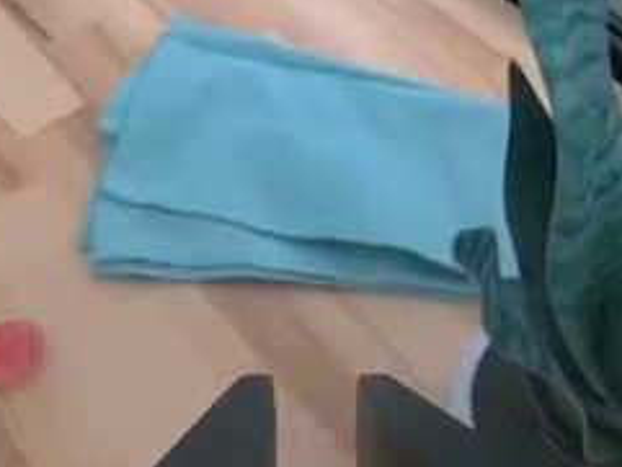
(1) What depth would a depth sensor at the camera report for the point at <385, 460>? Measure in m. Digits only.
Solution: 0.089
(2) Estimate depth: the point at <308, 68>. Measure in m. Digits only.
Solution: 0.471
(3) Determine the distance from the point at <478, 388> to the point at <429, 9>. Measure in m. Digits only.
Solution: 0.287
(4) Where along the depth axis is the point at <96, 354>, counting from the camera? Measure in m. Digits only.
Solution: 0.376
(5) Q: distance between the point at <385, 460> and the point at <563, 264>? Measure in m. Digits only.
Solution: 0.160
(6) The point at <197, 292> from the point at <308, 68>, distance? Measure in m. Digits only.
Solution: 0.150
(7) How far does the camera sit from the point at <563, 264>? Measure in m. Digits only.
Solution: 0.236
